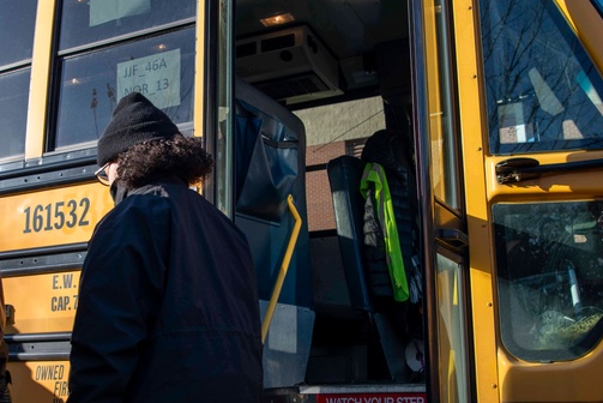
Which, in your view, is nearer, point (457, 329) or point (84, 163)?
point (457, 329)

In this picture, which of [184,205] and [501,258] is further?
[501,258]

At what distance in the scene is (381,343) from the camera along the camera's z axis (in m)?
4.31

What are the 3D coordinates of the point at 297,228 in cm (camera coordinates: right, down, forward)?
(-2, 13, 393)

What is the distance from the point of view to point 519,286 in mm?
2623

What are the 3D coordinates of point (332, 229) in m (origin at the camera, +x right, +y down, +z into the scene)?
(0.18, 0.17, 4.81)

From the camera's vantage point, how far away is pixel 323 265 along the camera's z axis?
4731 mm

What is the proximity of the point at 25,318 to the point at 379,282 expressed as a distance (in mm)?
1848

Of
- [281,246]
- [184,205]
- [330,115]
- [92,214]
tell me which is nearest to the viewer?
[184,205]

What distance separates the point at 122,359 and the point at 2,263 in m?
1.68

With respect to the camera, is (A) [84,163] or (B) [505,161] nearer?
(B) [505,161]

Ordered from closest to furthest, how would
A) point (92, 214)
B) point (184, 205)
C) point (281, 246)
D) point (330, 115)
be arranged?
point (184, 205), point (92, 214), point (281, 246), point (330, 115)

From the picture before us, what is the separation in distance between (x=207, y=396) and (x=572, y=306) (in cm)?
125

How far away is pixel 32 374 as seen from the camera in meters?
3.14

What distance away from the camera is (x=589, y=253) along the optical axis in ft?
8.47

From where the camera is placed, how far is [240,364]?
6.60 ft

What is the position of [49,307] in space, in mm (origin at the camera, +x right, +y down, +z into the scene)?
(-998, 420, 3159)

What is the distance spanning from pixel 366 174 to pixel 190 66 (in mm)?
1552

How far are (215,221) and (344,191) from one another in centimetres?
240

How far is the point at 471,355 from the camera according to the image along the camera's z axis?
2.58 metres

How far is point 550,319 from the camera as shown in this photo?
2.58 m

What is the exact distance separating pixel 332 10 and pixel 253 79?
67 centimetres

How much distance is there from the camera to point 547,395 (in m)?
2.49
